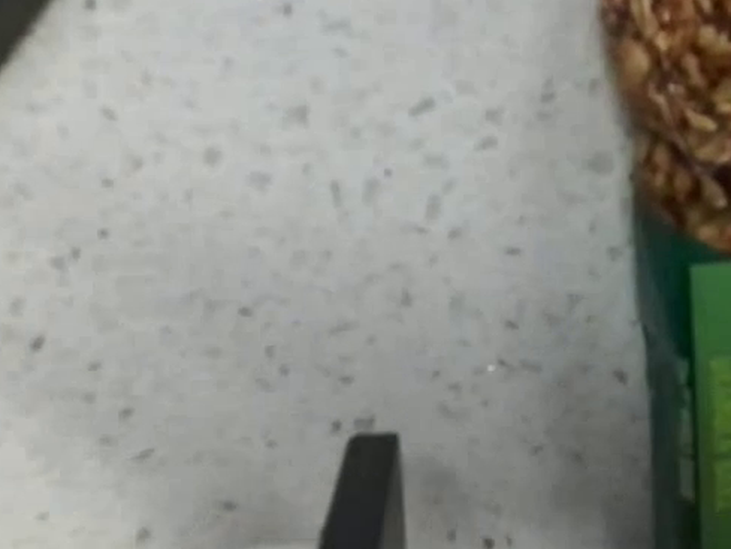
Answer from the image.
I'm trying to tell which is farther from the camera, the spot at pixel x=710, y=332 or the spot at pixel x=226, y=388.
The spot at pixel x=226, y=388
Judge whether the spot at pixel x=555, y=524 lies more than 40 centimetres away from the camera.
No
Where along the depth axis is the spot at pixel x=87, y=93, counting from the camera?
Around 16.3 centimetres
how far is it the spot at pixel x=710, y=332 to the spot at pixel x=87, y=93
Around 9.5 centimetres
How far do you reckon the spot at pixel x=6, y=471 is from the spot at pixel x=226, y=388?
Around 3.8 centimetres
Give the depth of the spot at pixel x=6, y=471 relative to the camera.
Around 18.1 centimetres
